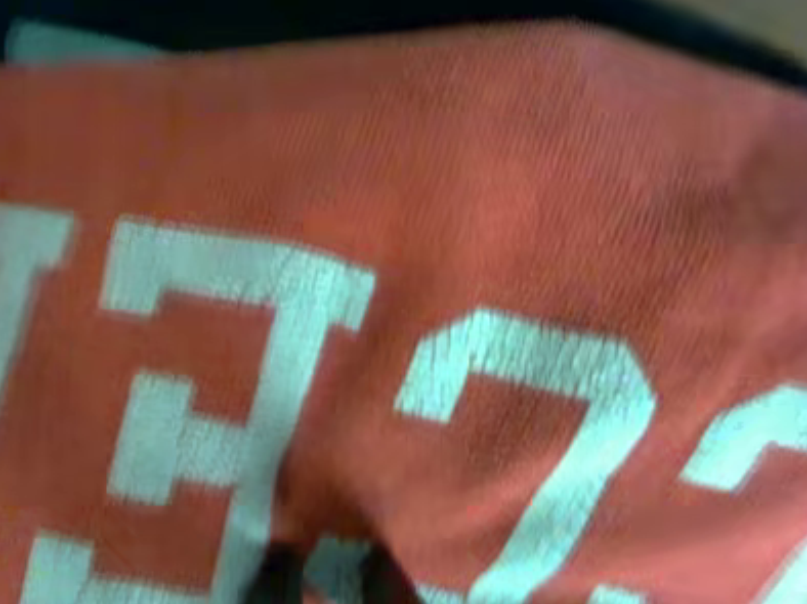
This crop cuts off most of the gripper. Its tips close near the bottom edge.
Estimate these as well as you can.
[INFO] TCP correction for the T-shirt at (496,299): right 2 centimetres, up 4 centimetres
